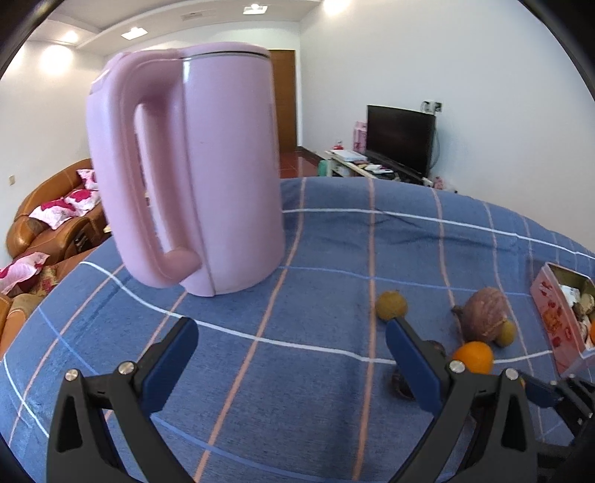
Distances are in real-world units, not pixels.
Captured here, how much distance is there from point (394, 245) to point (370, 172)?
1.55 m

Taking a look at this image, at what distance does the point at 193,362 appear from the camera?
14.7 cm

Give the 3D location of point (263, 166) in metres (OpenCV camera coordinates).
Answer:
(-0.023, -0.072, 0.178)

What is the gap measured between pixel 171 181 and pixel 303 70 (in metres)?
4.25

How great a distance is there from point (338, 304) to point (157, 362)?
0.515 ft

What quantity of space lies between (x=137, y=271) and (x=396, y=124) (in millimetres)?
1828

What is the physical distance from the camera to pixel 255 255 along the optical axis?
0.21 meters

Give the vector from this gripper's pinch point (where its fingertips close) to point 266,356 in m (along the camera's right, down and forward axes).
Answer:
(-0.018, 0.040, 0.024)

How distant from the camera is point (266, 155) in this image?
0.577 feet

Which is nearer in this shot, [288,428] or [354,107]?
[288,428]

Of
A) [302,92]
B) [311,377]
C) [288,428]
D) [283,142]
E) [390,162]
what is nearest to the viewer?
[288,428]

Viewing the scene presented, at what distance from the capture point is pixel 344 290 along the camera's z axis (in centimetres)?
20.8

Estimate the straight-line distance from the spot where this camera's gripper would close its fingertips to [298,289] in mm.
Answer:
81

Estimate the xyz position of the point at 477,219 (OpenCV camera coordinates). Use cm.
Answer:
(24.8, -4.7, 22.6)

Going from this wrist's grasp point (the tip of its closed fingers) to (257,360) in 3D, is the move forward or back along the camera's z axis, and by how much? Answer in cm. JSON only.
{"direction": "forward", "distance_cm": 2.2}

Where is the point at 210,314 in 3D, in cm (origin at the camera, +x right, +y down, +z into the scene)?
(-7.1, 5.4, 18.9)

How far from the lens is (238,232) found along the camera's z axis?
18.5cm

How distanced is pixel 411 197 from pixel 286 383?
0.25m

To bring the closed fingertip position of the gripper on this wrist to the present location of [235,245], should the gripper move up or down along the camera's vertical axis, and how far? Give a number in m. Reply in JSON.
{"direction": "up", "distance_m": 0.042}

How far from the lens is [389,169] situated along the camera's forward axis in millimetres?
1574

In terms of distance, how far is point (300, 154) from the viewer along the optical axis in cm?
385.2

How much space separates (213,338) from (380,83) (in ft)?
7.59

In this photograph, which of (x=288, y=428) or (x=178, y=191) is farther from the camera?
(x=178, y=191)

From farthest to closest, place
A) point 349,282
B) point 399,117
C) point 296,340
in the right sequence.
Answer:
point 399,117 → point 349,282 → point 296,340

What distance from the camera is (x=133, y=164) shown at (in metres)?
0.09

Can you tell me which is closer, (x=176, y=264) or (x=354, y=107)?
(x=176, y=264)

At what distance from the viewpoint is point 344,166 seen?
1931mm
